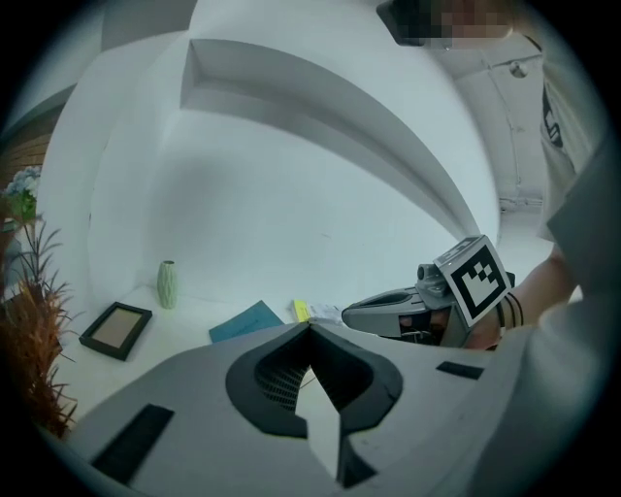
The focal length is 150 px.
Q1. Which of the point at column 366, row 157 or the point at column 210, row 250 is the shorter distance from the camera? Answer in a sentence.
A1. Of the point at column 366, row 157 and the point at column 210, row 250, the one in front from the camera's view is the point at column 210, row 250.

Q2. The point at column 358, row 138 and the point at column 332, row 275: distance? Answer in a sentence.
A2. Measured in 3D, the distance from the point at column 358, row 138 to the point at column 332, row 275 is 53.6 centimetres.

Q3. Distance of the point at column 332, row 275 from the lens? Answer in a sentence.
A3. Along the camera's viewing axis, the point at column 332, row 275 is 53.6 centimetres out.

Q4. Kindly provide the distance between the point at column 210, row 250 and the point at column 346, row 131. Answer in a sentence.
A4. As the crow flies, the point at column 210, row 250 to the point at column 346, row 131 is 61.5 centimetres.

Q5. Tell me the distance from the viewpoint to the point at column 346, row 131. Answer in a sentence.
A5. The distance between the lens and the point at column 346, row 131 is 44.7 centimetres.

Q6. From the camera, how far is the point at column 278, row 289? Answer in a sentence.
A6. From where the picture was taken, the point at column 278, row 289 is about 47.2 centimetres away.

